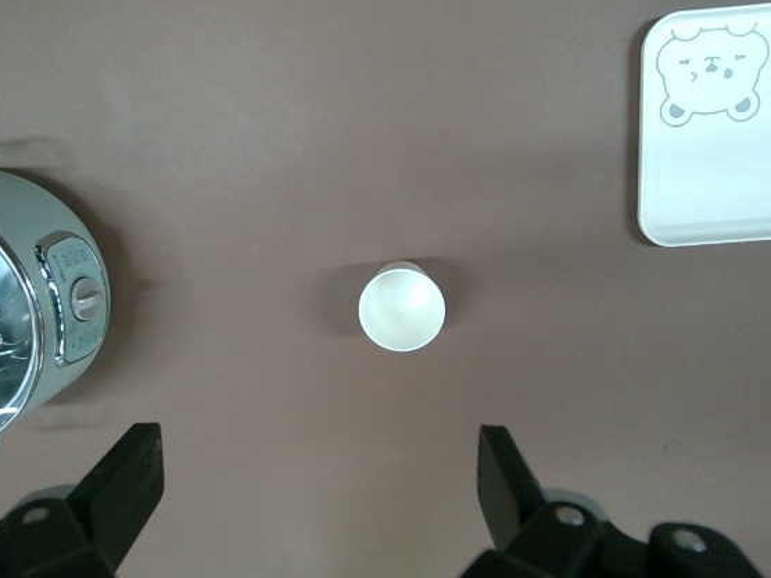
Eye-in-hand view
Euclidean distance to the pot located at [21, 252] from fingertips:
39 centimeters.
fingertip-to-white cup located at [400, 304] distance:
35 centimeters.
